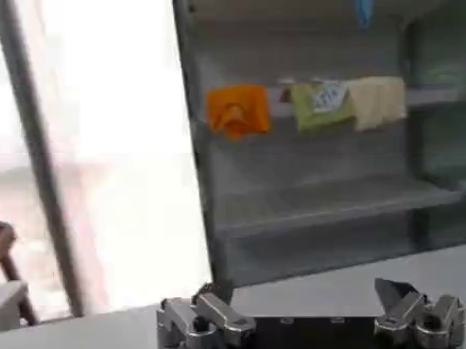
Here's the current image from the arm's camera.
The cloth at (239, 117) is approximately 7.1in in width.
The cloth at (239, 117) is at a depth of 40.5in.
